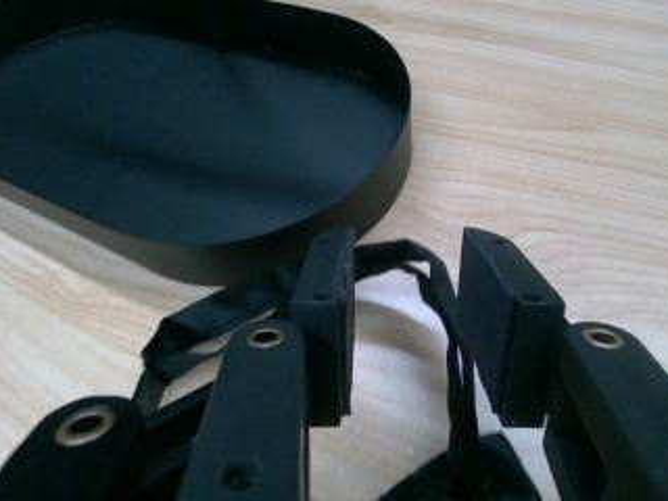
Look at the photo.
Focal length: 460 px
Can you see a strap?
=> yes
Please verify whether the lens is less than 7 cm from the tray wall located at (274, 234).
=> no
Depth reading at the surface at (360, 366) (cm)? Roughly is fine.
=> 16 cm
